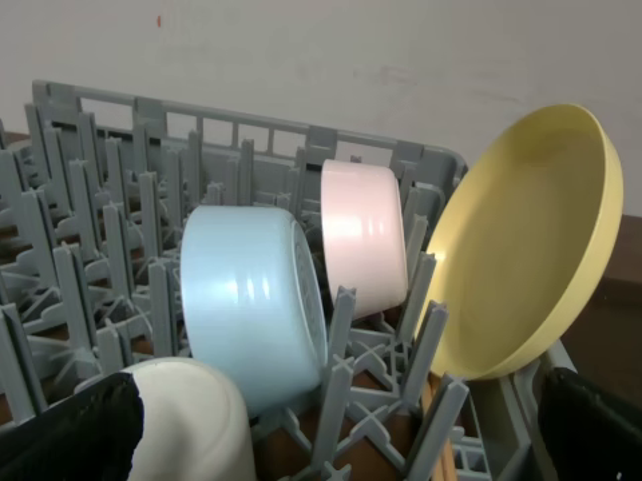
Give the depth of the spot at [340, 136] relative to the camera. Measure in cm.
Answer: 46.8 cm
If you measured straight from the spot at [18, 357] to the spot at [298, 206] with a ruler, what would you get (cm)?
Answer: 31.2 cm
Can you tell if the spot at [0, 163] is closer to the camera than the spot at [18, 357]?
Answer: nope
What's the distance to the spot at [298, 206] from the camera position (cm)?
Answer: 48.5 cm
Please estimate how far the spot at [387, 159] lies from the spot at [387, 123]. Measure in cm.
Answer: 12.2 cm
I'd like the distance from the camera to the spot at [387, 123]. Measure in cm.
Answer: 57.9 cm
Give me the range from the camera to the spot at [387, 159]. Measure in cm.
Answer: 47.8 cm
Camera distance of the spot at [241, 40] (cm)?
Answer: 53.1 cm
